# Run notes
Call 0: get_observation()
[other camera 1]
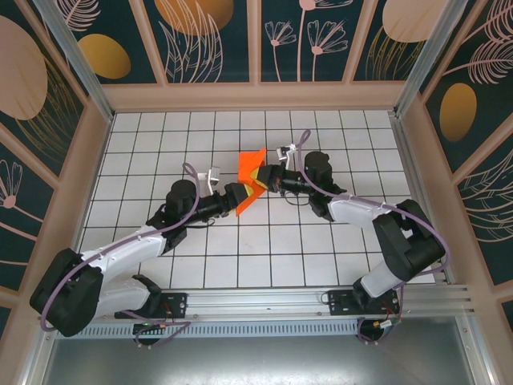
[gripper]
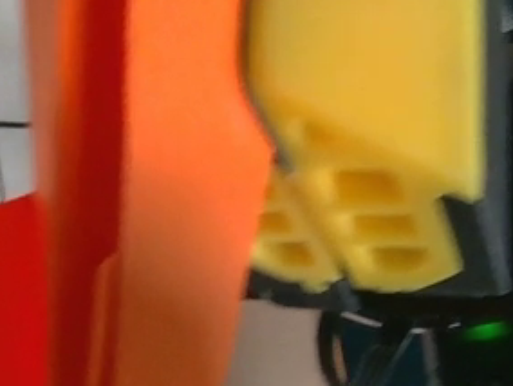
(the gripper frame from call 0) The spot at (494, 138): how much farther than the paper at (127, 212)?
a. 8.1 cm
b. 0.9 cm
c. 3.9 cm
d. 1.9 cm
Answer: c.
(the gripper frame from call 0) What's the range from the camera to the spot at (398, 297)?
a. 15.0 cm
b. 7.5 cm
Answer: a.
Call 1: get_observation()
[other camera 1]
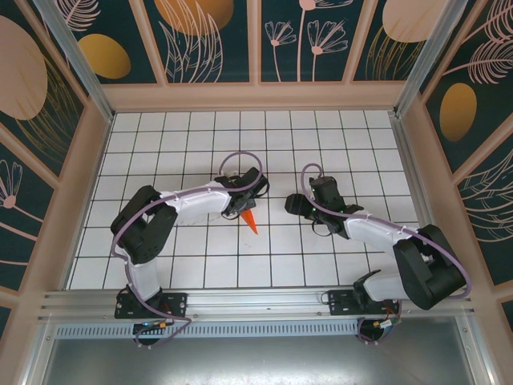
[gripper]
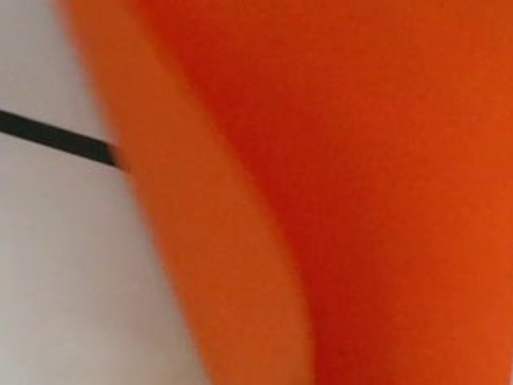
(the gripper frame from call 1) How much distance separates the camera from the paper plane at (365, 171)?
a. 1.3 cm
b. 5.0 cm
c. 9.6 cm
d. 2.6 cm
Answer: c.
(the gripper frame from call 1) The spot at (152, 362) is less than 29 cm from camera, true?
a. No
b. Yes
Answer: b.
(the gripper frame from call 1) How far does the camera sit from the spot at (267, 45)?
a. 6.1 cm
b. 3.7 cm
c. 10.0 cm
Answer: c.
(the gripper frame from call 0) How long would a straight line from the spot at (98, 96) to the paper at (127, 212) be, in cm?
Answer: 1.2 cm
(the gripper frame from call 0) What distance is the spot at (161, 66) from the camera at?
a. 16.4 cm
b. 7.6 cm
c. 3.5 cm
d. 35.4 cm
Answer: b.
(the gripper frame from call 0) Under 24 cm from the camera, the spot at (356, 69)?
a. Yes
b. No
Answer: a.
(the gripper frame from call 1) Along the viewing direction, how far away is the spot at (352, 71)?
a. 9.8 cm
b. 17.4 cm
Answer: a.
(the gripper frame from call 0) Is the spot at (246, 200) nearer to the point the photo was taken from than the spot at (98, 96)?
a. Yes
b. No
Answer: b.
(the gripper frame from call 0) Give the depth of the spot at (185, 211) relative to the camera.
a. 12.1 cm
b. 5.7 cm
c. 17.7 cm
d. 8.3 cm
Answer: d.
